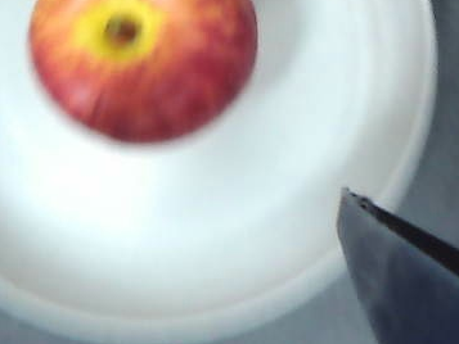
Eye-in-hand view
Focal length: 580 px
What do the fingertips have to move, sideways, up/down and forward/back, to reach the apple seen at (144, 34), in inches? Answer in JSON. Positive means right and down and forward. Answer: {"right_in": -0.1, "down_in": -1.1, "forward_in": 1.7}
